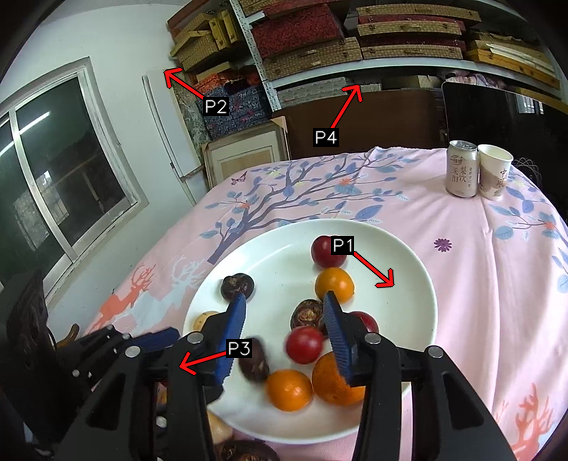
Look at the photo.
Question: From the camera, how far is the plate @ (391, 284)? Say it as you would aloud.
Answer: Twenty centimetres.

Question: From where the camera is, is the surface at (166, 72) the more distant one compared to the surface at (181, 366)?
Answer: Yes.

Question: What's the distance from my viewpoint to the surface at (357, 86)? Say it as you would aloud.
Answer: Eighty-eight centimetres.

